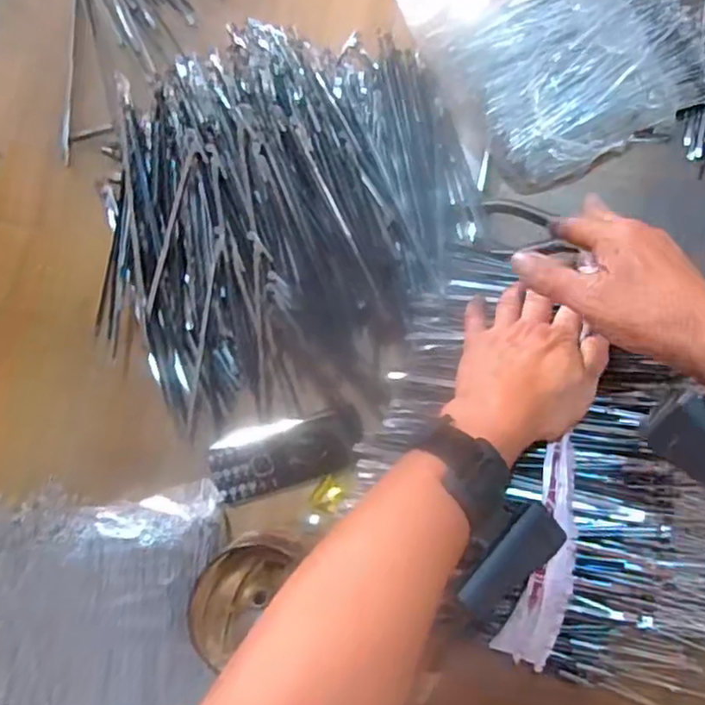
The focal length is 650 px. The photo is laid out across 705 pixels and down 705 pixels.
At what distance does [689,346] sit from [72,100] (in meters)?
0.570

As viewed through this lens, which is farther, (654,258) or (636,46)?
(636,46)

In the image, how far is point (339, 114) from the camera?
500 mm

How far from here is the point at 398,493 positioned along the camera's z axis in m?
0.333

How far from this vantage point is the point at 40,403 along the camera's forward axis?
0.613m

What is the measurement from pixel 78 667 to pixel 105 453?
16.4 centimetres

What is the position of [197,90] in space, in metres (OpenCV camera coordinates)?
(-0.118, -0.203, 0.502)

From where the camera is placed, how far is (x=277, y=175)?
48.6cm

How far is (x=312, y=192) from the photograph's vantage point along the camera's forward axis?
0.494 meters

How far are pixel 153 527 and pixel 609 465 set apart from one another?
1.084 ft

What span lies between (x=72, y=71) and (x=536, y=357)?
500 millimetres

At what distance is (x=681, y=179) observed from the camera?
0.522 m

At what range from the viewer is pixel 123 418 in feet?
1.967

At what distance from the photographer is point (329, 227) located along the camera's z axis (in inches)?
19.67

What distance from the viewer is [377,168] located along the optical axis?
0.515 metres

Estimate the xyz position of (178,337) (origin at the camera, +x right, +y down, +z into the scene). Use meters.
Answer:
(-0.141, -0.016, 0.569)

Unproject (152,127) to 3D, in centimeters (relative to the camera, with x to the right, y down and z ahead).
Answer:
(-16.5, -19.0, 55.3)

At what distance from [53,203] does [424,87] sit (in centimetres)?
34.9

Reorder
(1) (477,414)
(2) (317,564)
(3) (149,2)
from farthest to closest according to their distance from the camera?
(3) (149,2), (1) (477,414), (2) (317,564)

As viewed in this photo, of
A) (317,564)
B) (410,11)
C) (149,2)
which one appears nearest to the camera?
(317,564)

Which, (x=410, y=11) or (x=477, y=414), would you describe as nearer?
(x=477, y=414)

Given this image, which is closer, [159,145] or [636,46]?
[636,46]

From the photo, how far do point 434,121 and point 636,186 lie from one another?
186 millimetres
